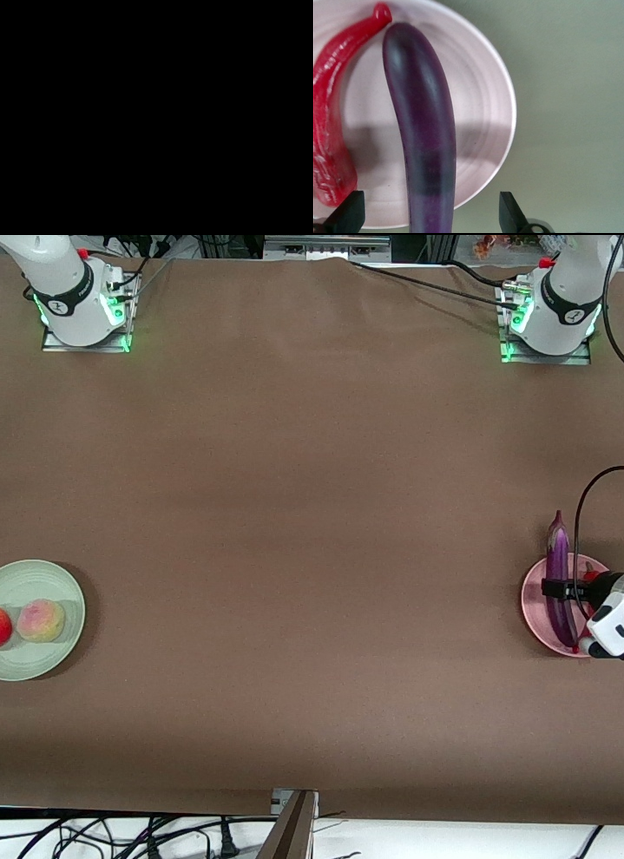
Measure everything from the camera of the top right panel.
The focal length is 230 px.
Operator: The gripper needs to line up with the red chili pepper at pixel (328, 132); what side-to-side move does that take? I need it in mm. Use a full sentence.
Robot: The left-right offset of the red chili pepper at pixel (328, 132) with respect to the end effector is 75 millimetres to the left.
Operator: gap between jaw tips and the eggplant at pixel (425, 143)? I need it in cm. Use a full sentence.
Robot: The gap between the jaw tips and the eggplant at pixel (425, 143) is about 4.5 centimetres.
